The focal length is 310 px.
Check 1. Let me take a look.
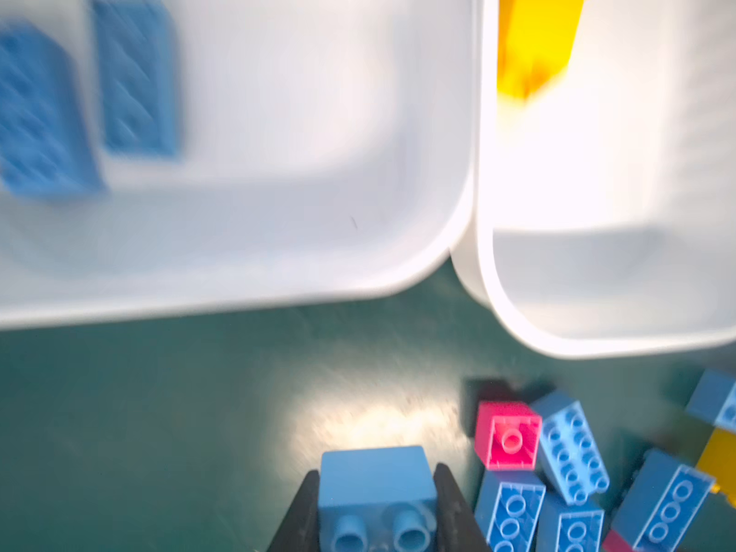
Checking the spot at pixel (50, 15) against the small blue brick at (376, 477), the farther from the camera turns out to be the spot at pixel (50, 15).
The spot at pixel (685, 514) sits 20.1 centimetres from the camera.
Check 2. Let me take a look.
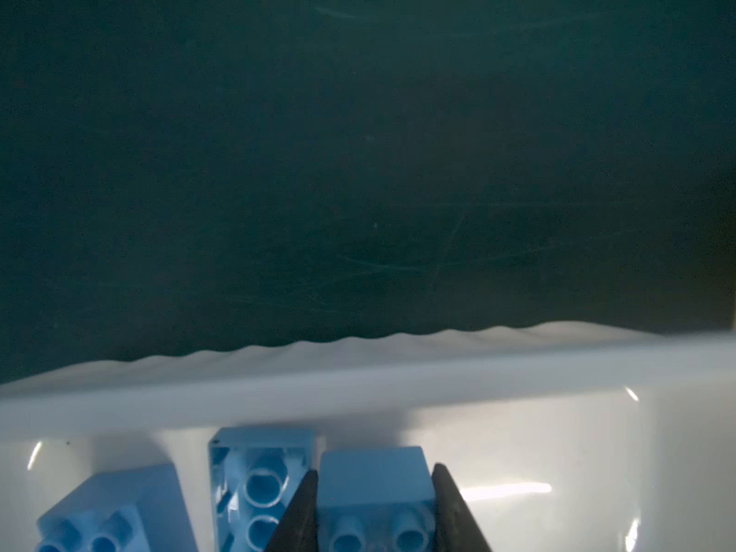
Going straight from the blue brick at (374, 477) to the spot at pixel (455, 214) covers 7.7 centimetres.
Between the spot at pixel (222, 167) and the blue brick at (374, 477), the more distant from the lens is the spot at pixel (222, 167).
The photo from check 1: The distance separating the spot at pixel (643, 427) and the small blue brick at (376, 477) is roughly 25.0 centimetres.
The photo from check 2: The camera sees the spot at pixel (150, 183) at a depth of 10.3 centimetres.
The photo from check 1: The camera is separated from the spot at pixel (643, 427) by 21.7 centimetres.
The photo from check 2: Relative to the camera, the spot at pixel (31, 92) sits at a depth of 10.2 centimetres.
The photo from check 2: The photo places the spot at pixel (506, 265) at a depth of 10.3 centimetres.
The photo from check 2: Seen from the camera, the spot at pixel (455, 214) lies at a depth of 10.3 centimetres.
